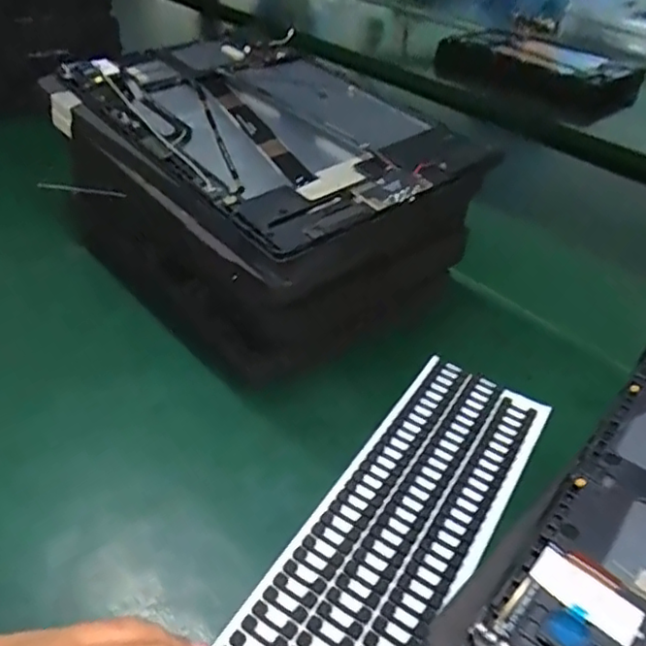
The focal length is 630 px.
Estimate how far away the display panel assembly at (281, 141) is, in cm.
36.2
